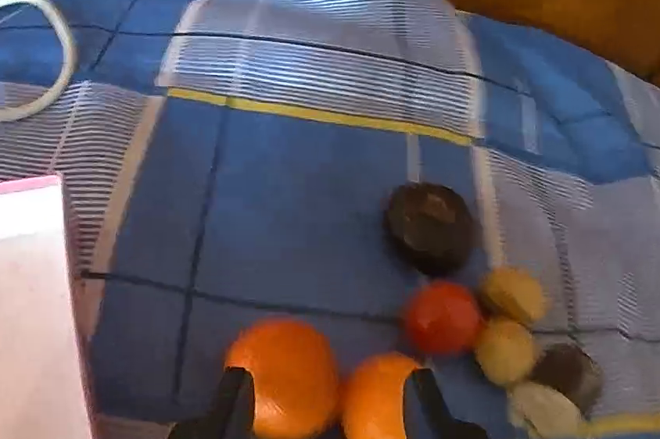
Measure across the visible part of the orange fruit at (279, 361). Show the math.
Physical size ≈ 3.9 cm
Edge pixels: (262, 320), (312, 436)
Size in the image = √((312 - 262)² + (436 - 320)²) = 126 px
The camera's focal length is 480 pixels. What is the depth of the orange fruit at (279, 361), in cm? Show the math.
Distance = focal length × physical size / size in the image = 480 × 3.9 / 126 = 14.9 cm
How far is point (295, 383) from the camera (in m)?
0.138
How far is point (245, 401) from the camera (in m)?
0.100
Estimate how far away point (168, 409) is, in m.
0.153
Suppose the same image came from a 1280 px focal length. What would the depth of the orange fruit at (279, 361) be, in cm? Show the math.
Distance = focal length × physical size / size in the image = 1280 × 3.9 / 126 = 39.6 cm
